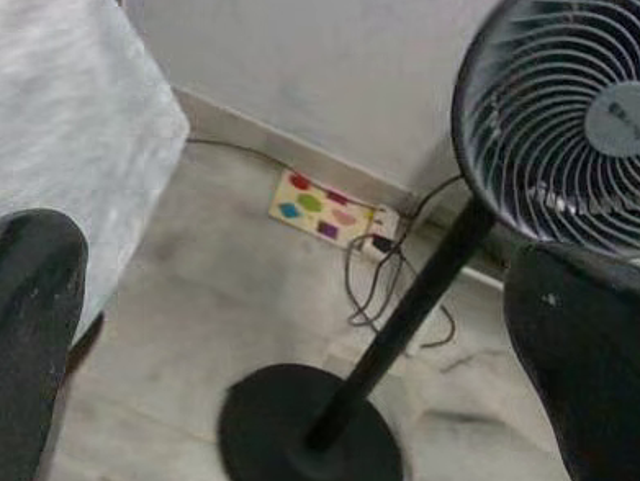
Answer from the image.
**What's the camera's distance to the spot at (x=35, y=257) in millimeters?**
~81mm

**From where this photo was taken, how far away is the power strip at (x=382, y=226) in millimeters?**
~1474mm

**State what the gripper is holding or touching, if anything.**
The gripper does not appear to be holding anything between its two dark fingers.

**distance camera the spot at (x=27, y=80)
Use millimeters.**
~210mm

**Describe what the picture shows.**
A black pedestal fan stands on a pale floor near a wall, with a tangled cord and a board with colorful shapes behind it, a whitish surface at the left, and dark gripper fingers at both sides.

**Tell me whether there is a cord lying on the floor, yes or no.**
Yes, a dark cord lies in loops on the floor.

